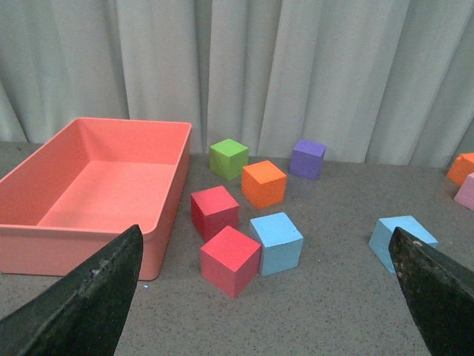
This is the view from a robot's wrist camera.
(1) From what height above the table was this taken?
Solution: It's 13.8 inches up.
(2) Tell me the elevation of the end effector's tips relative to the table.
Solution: I'd estimate 11.0 inches.
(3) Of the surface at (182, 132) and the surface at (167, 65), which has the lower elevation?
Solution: It's the surface at (182, 132).
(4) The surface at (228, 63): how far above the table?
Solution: Its height is 8.6 inches.
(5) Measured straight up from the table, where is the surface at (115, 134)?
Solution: It's 2.8 inches up.
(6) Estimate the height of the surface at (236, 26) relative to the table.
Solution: It's 11.3 inches up.
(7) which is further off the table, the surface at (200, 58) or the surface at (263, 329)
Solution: The surface at (200, 58) is higher.
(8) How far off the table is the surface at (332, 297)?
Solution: Its height is 0.0 inches.
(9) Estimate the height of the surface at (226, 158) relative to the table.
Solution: It's 2.1 inches up.
